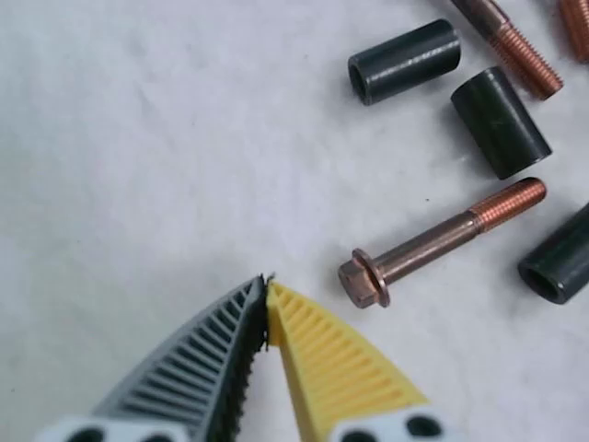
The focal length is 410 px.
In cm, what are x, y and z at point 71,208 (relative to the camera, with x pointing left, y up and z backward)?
(8.1, 0.5, -15.0)

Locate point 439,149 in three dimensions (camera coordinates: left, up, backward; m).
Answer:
(-0.052, 0.027, -0.151)

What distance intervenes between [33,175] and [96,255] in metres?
0.039

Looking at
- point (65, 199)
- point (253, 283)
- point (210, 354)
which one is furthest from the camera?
point (65, 199)

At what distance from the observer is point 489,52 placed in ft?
0.518

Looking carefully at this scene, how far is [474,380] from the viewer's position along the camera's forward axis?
0.136 m

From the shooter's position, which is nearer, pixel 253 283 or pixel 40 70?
pixel 253 283

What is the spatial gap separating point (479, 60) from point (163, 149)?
0.123 metres

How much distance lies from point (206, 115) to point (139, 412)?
108mm

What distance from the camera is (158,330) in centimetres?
14.2

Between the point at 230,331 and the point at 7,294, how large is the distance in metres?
0.091

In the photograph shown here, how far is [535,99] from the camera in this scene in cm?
15.4

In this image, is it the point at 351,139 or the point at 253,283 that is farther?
the point at 351,139

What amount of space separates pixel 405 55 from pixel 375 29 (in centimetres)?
2.8

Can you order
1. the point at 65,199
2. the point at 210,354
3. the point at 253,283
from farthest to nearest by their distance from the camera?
the point at 65,199, the point at 253,283, the point at 210,354

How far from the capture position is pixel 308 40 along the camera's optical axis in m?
0.162

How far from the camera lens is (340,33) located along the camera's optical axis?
0.162 m

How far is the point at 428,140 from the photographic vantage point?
0.499ft

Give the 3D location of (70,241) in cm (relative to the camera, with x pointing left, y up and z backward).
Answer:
(8.0, -0.7, -14.8)

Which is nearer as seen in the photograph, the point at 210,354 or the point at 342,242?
the point at 210,354

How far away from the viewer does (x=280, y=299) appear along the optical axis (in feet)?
0.390

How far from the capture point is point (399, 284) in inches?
5.63

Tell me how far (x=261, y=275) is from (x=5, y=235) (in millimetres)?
94
